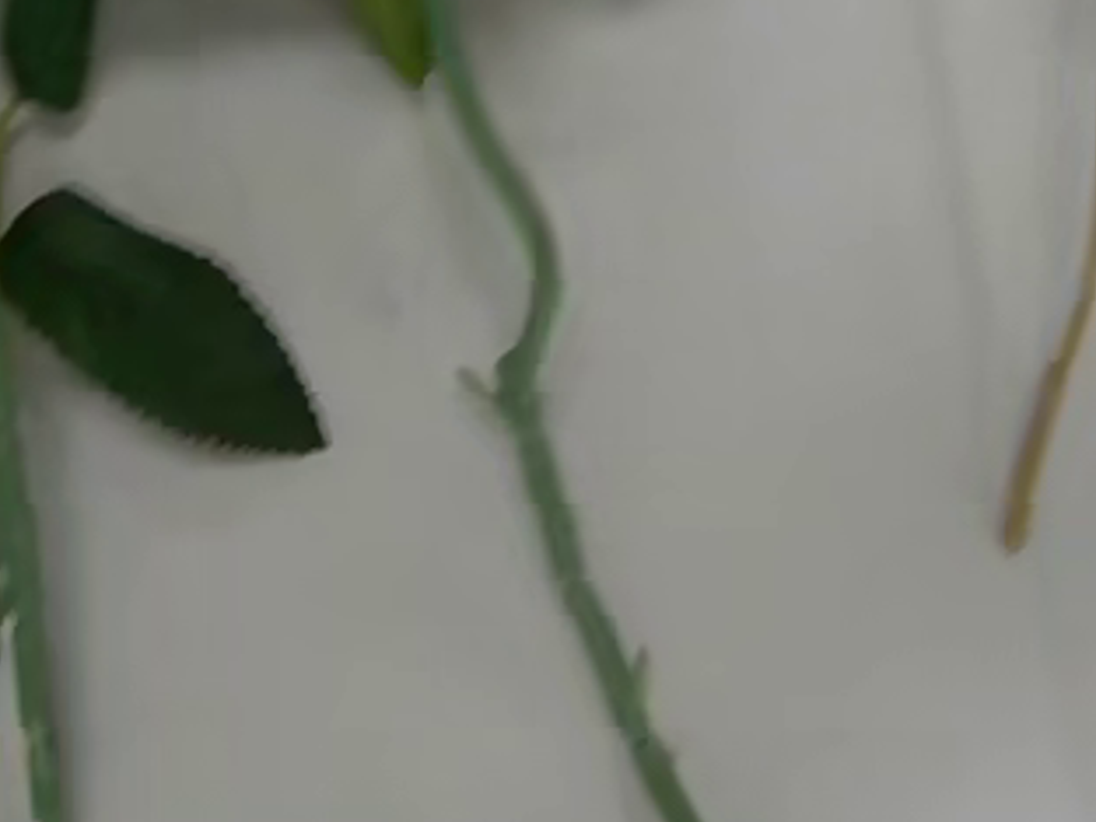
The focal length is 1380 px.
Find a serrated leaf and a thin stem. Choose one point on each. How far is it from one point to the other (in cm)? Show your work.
Serrated leaf: pixel (173, 337), depth ≈ 21.7 cm
Thin stem: pixel (621, 680), depth ≈ 24.7 cm
Difference in the image plane ≈ 9.6 cm
Depth difference = 24.7 − 21.7 = 3.0 cm
Total distance = √(difference in the image plane² + depth difference²) = √(9.6² + 3.0²) = 10.1 cm
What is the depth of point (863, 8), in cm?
25.5
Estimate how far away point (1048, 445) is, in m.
0.274
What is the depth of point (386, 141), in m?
0.231
